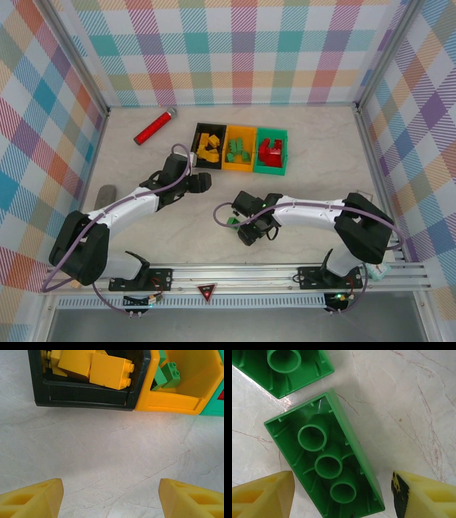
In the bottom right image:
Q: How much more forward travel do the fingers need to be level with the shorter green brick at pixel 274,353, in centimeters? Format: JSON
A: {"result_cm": 0.6}
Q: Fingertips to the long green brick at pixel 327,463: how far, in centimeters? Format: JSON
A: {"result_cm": 1.4}
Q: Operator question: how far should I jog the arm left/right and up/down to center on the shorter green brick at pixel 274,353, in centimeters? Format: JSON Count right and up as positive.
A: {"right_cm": -2.9, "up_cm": 6.6}
